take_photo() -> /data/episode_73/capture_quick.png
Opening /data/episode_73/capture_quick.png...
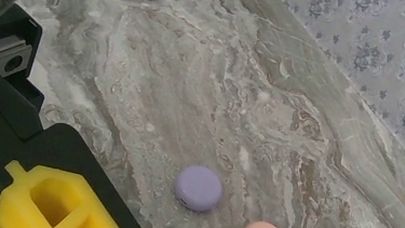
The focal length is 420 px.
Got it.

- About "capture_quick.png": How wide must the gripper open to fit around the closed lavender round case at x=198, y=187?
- 5.0 cm
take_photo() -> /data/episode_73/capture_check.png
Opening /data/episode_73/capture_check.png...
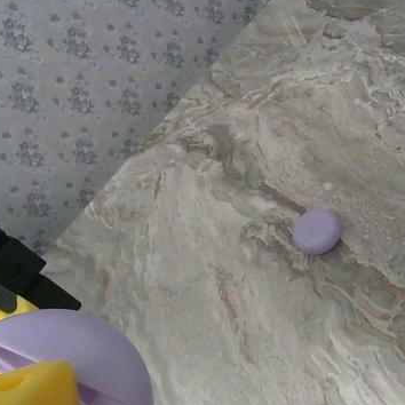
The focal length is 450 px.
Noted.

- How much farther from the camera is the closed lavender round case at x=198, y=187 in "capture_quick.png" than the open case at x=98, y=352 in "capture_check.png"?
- 33.3 cm
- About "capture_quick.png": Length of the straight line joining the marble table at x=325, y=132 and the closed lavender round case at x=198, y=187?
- 22.6 cm
